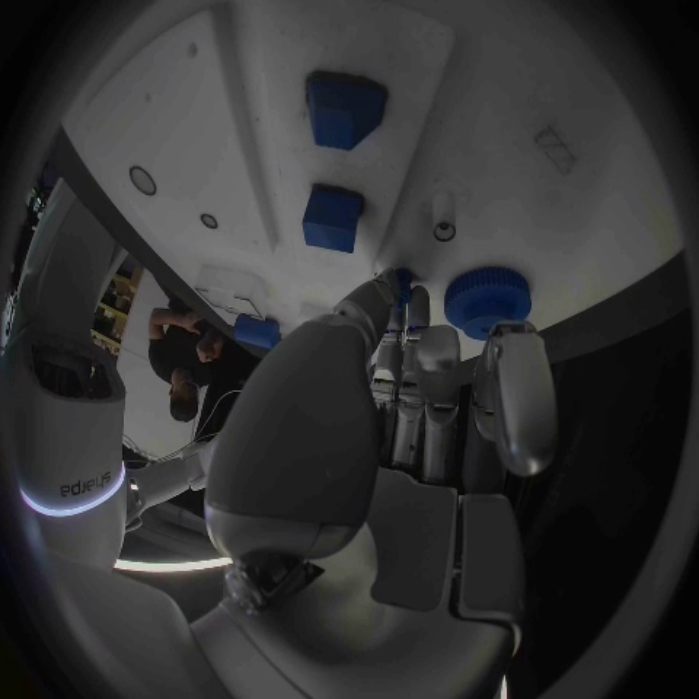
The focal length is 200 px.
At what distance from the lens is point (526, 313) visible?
0.10m

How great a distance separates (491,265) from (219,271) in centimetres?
22.2

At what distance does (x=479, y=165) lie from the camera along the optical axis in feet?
0.18

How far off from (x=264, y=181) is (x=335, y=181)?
41mm

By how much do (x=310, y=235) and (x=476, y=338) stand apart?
13.3 cm

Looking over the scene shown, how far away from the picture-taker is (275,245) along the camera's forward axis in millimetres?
121

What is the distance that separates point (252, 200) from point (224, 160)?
0.02m

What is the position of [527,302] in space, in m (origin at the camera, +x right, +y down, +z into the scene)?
(0.112, -0.025, 0.096)

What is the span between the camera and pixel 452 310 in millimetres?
130

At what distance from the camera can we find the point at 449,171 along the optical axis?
0.205 ft

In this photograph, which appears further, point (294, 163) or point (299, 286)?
point (299, 286)

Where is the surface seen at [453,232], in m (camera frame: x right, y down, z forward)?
(0.042, -0.040, 0.072)

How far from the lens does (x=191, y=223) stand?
0.315ft

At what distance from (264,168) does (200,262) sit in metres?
0.14

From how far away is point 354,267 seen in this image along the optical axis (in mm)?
121

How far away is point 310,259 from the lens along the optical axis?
120 millimetres

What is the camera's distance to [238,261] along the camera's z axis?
0.482 ft

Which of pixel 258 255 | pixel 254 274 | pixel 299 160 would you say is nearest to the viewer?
pixel 299 160

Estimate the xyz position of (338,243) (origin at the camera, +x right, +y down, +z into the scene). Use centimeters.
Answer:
(-0.6, -3.5, 7.8)

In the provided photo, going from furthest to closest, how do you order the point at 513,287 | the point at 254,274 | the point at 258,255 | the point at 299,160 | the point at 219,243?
1. the point at 254,274
2. the point at 258,255
3. the point at 219,243
4. the point at 513,287
5. the point at 299,160

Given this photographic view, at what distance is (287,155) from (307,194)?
18 mm

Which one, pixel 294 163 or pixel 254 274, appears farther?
pixel 254 274

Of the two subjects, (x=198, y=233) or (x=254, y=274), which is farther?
(x=254, y=274)
